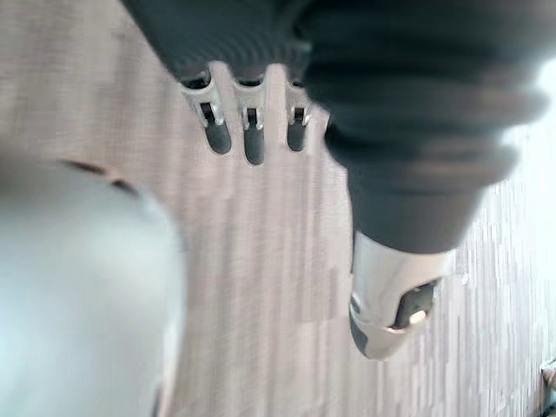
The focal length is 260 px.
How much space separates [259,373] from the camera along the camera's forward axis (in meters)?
0.640

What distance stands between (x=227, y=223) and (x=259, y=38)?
0.535 m

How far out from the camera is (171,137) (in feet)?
1.766

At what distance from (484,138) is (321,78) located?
0.056m

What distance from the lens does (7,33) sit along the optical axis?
0.406 metres

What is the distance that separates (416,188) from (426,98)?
0.096 feet

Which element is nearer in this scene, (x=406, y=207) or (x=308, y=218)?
(x=406, y=207)

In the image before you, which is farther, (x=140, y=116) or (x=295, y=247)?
(x=295, y=247)

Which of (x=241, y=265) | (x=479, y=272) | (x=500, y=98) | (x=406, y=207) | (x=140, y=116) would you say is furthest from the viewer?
(x=479, y=272)

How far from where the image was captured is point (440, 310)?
106.5 centimetres

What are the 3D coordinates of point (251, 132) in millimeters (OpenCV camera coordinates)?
(-25, -64, 202)

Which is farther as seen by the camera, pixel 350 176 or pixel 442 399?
pixel 442 399

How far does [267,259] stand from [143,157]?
0.352 m

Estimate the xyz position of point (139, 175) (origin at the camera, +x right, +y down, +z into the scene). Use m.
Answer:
(-0.276, -0.076, 0.503)

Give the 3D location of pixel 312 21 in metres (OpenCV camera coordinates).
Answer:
(0.008, -0.058, 0.079)

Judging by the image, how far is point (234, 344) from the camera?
1.985 feet

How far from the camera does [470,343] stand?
119.3 cm

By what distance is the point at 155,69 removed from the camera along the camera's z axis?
0.527 metres

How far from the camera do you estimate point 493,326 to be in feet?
4.396

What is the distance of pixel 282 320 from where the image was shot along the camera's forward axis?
686 mm

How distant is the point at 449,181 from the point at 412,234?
2.6 cm

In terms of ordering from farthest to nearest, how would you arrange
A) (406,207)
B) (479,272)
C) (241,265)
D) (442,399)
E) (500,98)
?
1. (479,272)
2. (442,399)
3. (241,265)
4. (406,207)
5. (500,98)
